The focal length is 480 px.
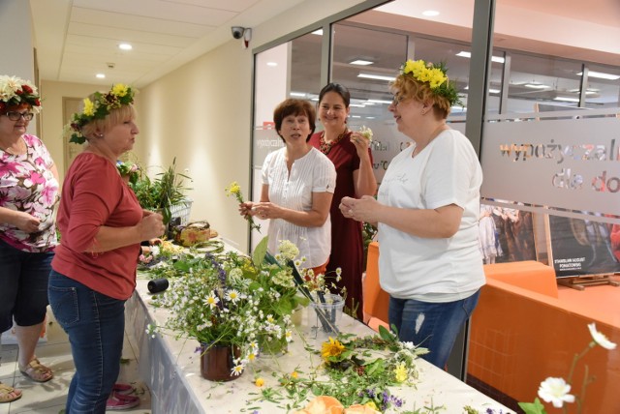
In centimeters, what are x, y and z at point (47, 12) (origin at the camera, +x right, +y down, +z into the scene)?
(-265, -197, 481)

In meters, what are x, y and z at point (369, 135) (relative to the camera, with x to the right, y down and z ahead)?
(0.33, -0.39, 2.63)

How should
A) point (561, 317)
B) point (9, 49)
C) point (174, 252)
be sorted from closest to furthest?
point (561, 317)
point (174, 252)
point (9, 49)

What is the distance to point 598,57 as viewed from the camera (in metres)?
2.03

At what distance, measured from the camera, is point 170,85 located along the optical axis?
8.82 m

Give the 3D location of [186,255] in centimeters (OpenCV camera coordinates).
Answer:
(-58, 23, 223)

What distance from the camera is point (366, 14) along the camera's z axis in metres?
3.39

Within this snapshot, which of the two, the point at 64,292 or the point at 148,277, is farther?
the point at 148,277

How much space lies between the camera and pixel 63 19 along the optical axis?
5.13 metres

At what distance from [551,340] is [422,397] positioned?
4.18 ft

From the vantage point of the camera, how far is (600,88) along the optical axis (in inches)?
77.2

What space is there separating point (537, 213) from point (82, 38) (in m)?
5.82

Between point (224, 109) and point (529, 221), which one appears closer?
point (529, 221)

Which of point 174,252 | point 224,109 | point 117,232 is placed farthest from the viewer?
point 224,109

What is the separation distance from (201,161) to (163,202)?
13.7ft

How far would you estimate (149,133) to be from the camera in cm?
1095

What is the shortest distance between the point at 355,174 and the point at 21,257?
74.8 inches

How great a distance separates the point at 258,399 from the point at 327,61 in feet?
9.98

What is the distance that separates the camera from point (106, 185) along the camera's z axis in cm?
163

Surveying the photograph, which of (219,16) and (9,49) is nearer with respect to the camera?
(9,49)

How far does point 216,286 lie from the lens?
137 centimetres

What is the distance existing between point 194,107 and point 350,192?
5387 millimetres

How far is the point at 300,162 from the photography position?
238 centimetres
